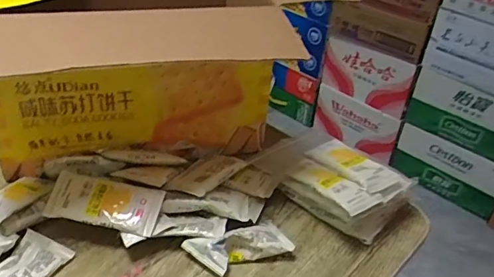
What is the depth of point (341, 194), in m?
0.651
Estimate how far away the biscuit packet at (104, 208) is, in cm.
59.1
